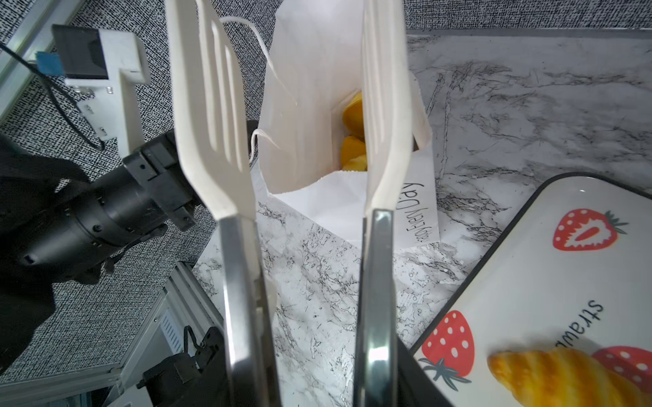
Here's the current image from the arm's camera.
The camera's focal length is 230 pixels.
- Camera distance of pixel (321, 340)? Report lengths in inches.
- Depth: 15.0 inches.
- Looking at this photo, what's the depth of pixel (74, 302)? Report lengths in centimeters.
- It's about 48.0 centimeters away.
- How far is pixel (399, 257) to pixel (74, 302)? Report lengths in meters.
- 0.665 meters
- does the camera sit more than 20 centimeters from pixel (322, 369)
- Yes
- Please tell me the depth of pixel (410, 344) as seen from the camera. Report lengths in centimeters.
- About 32.2 centimeters.
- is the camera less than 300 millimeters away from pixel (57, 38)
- Yes
